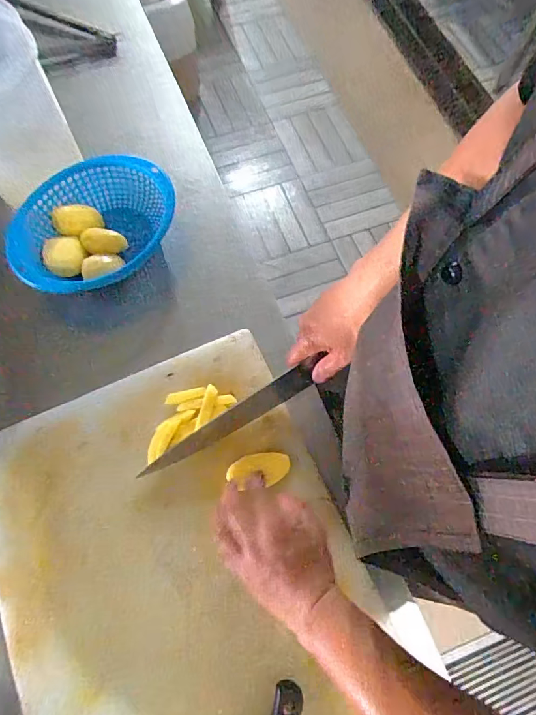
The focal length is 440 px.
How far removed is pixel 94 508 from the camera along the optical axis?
0.535 meters

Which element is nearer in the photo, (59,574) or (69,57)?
(59,574)

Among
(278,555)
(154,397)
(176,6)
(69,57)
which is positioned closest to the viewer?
(278,555)

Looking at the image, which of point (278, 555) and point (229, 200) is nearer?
point (278, 555)

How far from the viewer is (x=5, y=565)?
0.514m

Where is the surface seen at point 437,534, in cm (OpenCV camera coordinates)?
(9.0, 9.4, 23.5)

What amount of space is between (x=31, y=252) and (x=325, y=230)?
1.192 metres

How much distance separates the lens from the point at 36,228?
2.140 feet

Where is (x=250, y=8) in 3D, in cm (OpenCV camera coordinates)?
(-8.4, -164.1, 207.6)

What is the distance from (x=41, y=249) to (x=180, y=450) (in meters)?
0.361

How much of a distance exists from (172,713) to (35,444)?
339mm

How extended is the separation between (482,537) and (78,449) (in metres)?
0.485

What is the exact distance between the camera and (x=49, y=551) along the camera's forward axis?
522mm

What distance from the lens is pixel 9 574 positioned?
51.1cm

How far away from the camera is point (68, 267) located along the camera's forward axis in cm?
64.7

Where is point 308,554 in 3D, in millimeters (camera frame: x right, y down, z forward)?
(41, 200, 448)

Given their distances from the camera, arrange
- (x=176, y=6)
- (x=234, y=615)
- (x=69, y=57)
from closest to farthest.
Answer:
(x=234, y=615)
(x=69, y=57)
(x=176, y=6)

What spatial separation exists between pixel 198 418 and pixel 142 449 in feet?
0.263

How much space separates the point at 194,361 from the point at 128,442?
5.35 inches

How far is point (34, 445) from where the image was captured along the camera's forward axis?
1.815ft

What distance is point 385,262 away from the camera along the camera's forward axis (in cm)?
46.8

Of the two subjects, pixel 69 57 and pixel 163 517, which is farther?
pixel 69 57

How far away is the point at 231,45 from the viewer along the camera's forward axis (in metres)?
1.997
